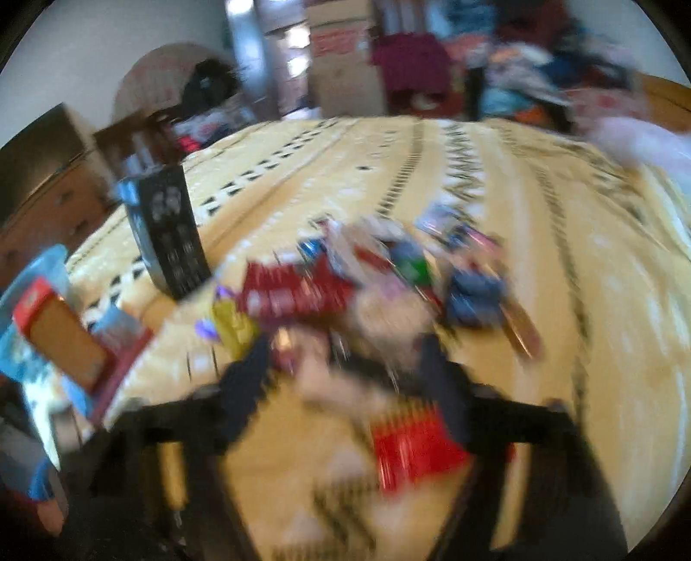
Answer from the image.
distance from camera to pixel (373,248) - 34.3 cm.
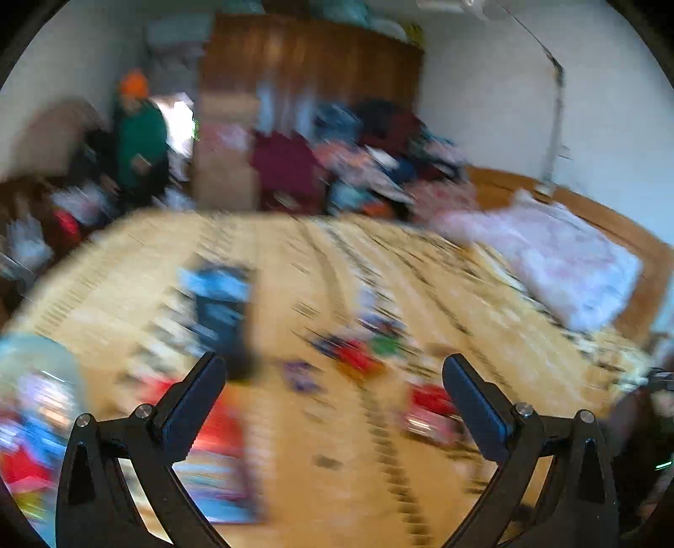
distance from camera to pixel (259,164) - 150.2 cm.
